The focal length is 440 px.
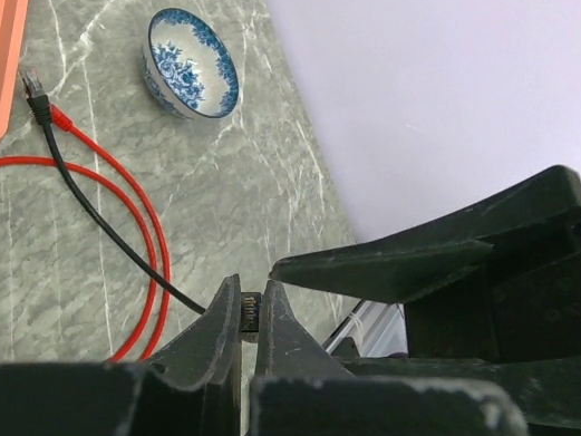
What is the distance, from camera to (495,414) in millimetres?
32

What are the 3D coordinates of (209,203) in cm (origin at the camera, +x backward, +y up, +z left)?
(-50.0, 1.6, 9.4)

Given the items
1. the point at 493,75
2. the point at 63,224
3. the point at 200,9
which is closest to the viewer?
the point at 63,224

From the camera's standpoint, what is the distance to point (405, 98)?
0.69 metres

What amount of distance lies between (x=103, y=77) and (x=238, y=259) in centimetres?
24.0

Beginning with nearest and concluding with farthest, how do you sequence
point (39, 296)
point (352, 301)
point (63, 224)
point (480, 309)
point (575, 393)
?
point (575, 393)
point (480, 309)
point (39, 296)
point (63, 224)
point (352, 301)

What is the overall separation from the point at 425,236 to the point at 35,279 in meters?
0.30

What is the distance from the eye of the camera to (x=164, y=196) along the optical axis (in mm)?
450

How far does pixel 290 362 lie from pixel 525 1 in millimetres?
664

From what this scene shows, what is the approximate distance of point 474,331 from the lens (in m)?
0.18

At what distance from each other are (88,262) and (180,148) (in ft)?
0.57

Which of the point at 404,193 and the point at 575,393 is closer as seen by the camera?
the point at 575,393

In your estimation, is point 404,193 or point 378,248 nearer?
point 378,248

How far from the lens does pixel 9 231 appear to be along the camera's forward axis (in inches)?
12.66

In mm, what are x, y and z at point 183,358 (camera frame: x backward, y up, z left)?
(-79, -26, 20)

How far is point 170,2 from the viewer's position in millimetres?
533

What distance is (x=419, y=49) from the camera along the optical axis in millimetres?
663

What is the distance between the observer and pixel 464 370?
143 mm

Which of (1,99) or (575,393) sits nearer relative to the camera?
(575,393)

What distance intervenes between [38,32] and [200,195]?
21.4 centimetres

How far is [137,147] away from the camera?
0.44 m

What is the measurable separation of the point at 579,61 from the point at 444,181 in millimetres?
229

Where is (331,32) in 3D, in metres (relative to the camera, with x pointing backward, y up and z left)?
(-0.719, 0.299, -0.066)
